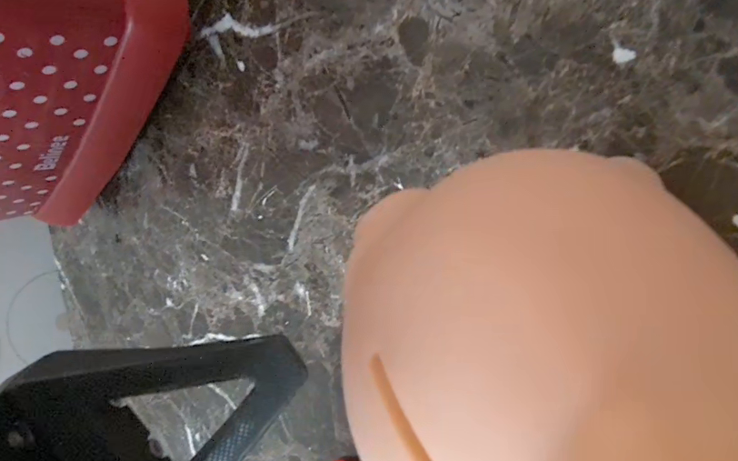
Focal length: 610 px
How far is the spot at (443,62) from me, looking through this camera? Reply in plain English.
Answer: Depth: 232 millimeters.
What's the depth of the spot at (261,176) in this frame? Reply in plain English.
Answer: 334 millimeters.
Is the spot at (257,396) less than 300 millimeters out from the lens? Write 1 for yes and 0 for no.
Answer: 1
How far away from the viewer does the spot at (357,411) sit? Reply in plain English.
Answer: Depth: 138 millimeters.
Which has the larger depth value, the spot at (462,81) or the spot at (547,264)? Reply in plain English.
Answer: The spot at (462,81) is the farther one.
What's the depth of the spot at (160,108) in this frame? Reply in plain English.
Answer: Around 402 millimeters.
